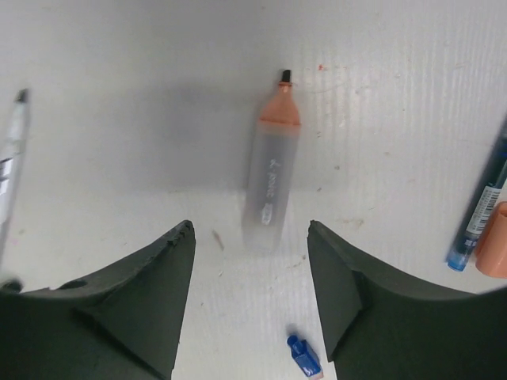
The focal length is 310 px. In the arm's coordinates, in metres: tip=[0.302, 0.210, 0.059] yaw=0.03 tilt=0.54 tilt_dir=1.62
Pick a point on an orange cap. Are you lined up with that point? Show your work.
Orange cap: pixel (492, 245)
Where the gripper would land: (252, 206)
Error right in the image ≈ 0.144 m
Error up in the image ≈ -0.024 m
Image right, in the arm's axes = (cos(yaw), sin(yaw)) = (cos(0.03), sin(0.03)) = (1.000, 0.030)
Image up, in the arm's axes = (-sin(yaw), cos(yaw)) = (-0.030, 1.000)
Move = error right × image right + error up × image up = 0.144 × (1.000, 0.030) + (-0.024) × (-0.030, 1.000) = (0.145, -0.020) m
Goal = tip + move = (0.302, 0.210) + (0.145, -0.020) = (0.447, 0.190) m
Distance to move = √(0.145² + (-0.020)²) = 0.146 m
Lined up (within 0.02 m)? 0.146 ≥ 0.02, so no
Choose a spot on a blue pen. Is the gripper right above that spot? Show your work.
Blue pen: pixel (488, 191)
Where the gripper would land: (252, 206)
Error right in the image ≈ 0.137 m
Error up in the image ≈ 0.008 m
Image right, in the arm's axes = (cos(yaw), sin(yaw)) = (cos(0.03), sin(0.03)) = (1.000, 0.030)
Image up, in the arm's axes = (-sin(yaw), cos(yaw)) = (-0.030, 1.000)
Move = error right × image right + error up × image up = 0.137 × (1.000, 0.030) + 0.008 × (-0.030, 1.000) = (0.137, 0.012) m
Goal = tip + move = (0.302, 0.210) + (0.137, 0.012) = (0.439, 0.222) m
Distance to move = √(0.137² + 0.012²) = 0.138 m
Lined up (within 0.02 m)? 0.138 ≥ 0.02, so no
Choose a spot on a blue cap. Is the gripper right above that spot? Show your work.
Blue cap: pixel (305, 358)
Where the gripper would land: (252, 206)
Error right in the image ≈ 0.038 m
Error up in the image ≈ -0.119 m
Image right, in the arm's axes = (cos(yaw), sin(yaw)) = (cos(0.03), sin(0.03)) = (1.000, 0.030)
Image up, in the arm's axes = (-sin(yaw), cos(yaw)) = (-0.030, 1.000)
Move = error right × image right + error up × image up = 0.038 × (1.000, 0.030) + (-0.119) × (-0.030, 1.000) = (0.042, -0.118) m
Goal = tip + move = (0.302, 0.210) + (0.042, -0.118) = (0.344, 0.092) m
Distance to move = √(0.042² + (-0.118)²) = 0.125 m
Lined up (within 0.02 m)? 0.125 ≥ 0.02, so no
